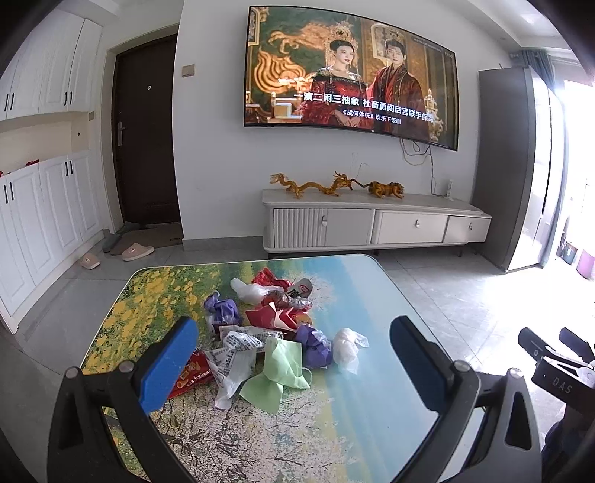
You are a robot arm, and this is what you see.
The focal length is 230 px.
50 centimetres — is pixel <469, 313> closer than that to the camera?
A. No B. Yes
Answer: A
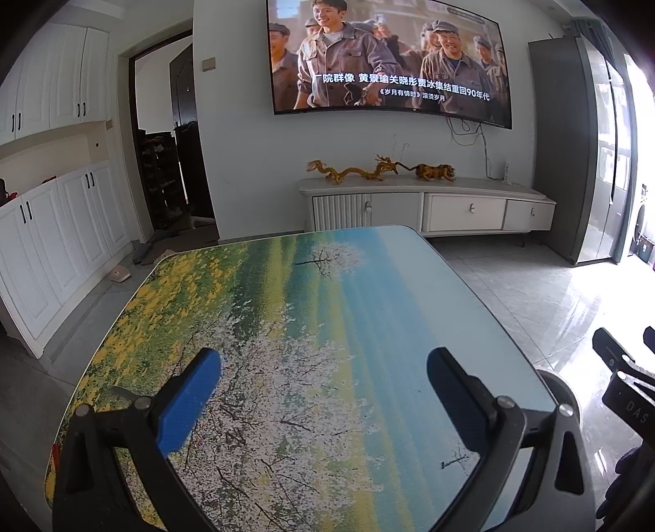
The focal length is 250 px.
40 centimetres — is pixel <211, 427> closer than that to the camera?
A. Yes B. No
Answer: A
